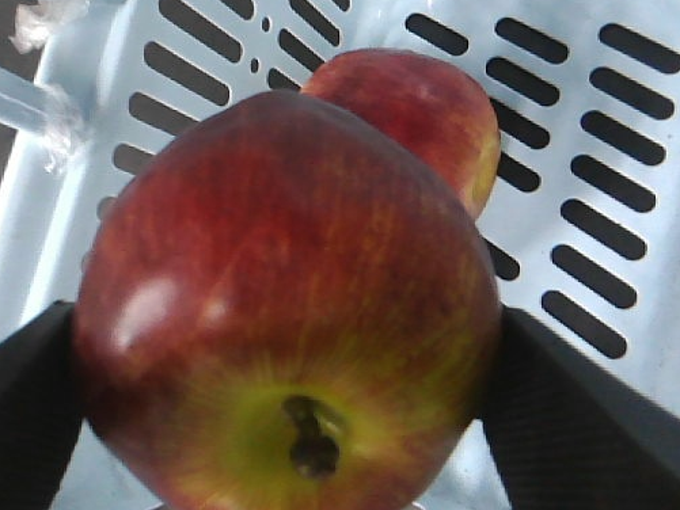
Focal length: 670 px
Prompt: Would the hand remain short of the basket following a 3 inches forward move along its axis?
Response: Yep

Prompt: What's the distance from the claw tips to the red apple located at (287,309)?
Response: 1.4 inches in a straight line.

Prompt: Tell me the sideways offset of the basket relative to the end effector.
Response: Maybe 4.9 inches to the right.

